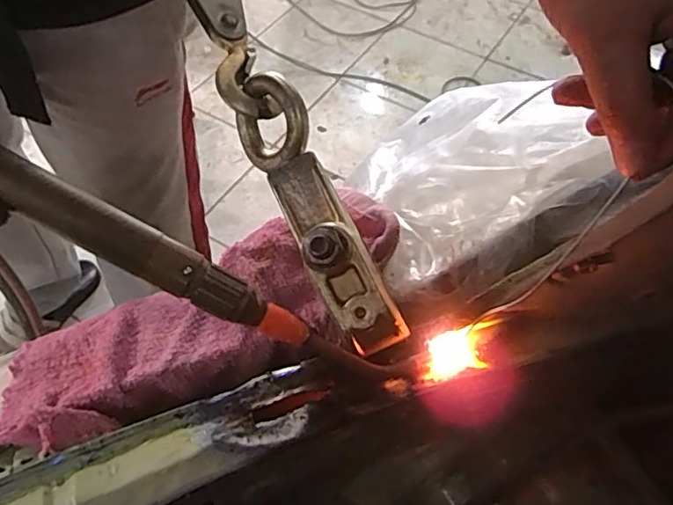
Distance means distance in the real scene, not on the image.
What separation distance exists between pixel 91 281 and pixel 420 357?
1.030 meters

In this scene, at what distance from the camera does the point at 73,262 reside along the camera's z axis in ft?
3.601

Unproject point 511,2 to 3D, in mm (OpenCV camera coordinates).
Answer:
(590, -843, 1933)

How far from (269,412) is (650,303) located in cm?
27.3

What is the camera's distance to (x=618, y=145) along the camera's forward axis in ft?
0.841

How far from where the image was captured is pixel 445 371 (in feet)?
1.198

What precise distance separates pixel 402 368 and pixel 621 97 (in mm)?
202

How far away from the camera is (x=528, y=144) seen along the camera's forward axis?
0.399 m

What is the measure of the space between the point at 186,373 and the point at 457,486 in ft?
0.873

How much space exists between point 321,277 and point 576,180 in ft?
0.624

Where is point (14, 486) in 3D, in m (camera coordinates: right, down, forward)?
(-0.189, 0.137, 0.337)

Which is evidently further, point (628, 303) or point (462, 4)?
point (462, 4)

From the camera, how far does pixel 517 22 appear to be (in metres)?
1.856

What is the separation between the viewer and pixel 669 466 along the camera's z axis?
1.686 ft

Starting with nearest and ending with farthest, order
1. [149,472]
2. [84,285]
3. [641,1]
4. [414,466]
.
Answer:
[641,1], [149,472], [414,466], [84,285]

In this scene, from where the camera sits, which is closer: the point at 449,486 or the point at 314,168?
the point at 314,168

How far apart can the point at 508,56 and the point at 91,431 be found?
1.652 metres

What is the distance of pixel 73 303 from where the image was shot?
119.9 cm

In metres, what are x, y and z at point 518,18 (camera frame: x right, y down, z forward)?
(0.593, -0.764, 1.871)

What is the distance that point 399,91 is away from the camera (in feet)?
5.270

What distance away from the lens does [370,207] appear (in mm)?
458

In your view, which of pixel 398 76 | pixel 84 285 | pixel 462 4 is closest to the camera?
pixel 84 285

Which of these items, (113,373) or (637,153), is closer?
(637,153)
